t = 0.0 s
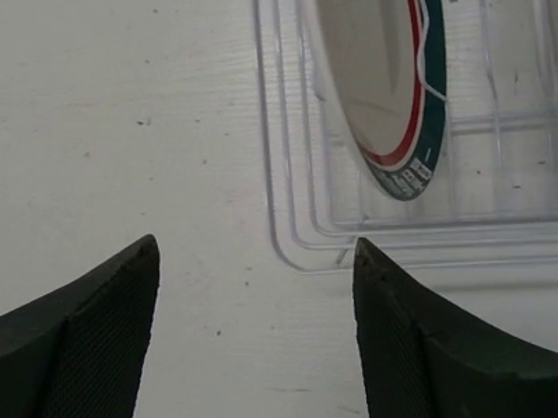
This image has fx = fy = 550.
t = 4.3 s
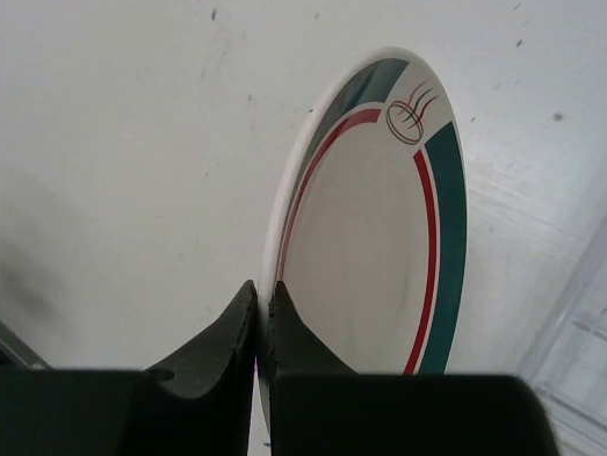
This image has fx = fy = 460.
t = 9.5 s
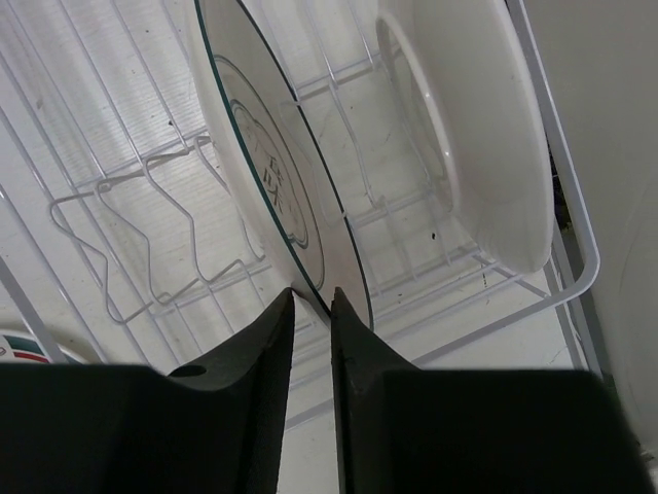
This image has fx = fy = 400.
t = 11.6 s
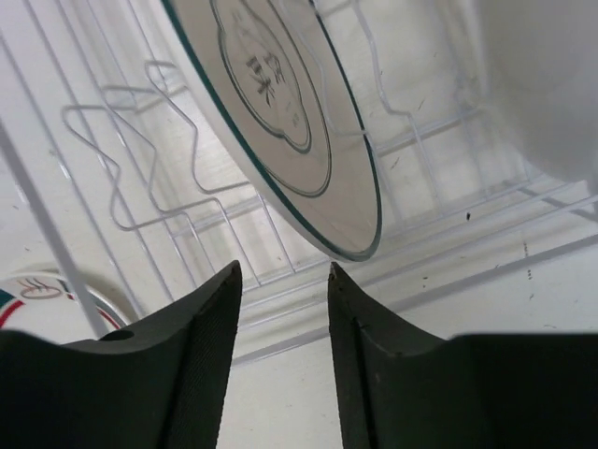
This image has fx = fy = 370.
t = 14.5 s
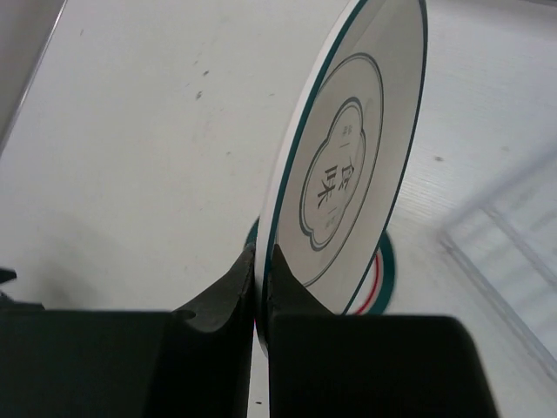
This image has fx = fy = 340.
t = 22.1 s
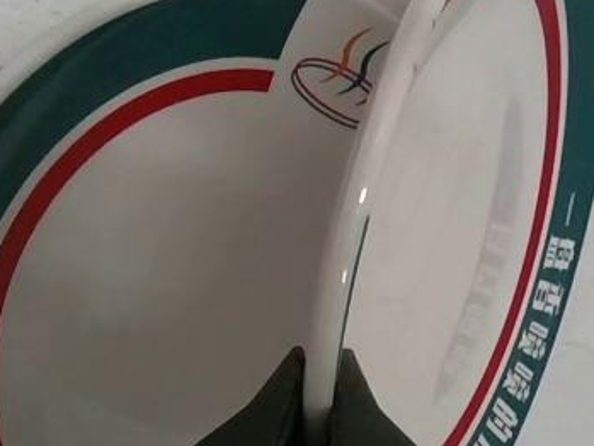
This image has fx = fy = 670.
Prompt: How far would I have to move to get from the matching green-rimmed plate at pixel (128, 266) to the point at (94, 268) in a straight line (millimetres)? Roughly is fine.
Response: 10 millimeters.

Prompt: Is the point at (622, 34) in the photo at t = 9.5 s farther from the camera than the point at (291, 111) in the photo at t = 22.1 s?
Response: Yes.

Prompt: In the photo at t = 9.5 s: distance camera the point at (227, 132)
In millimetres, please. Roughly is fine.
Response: 126 millimeters.

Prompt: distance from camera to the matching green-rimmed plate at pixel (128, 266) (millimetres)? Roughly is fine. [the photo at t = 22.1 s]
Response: 201 millimeters.

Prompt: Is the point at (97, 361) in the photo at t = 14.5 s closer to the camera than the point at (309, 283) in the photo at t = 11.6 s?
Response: Yes.

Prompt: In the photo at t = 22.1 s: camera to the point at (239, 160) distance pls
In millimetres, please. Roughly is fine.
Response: 208 millimeters.

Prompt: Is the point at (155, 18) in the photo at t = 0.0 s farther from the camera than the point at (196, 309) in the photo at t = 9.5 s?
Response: Yes.

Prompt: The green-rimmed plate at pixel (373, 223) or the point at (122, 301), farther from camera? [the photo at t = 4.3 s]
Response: The point at (122, 301).

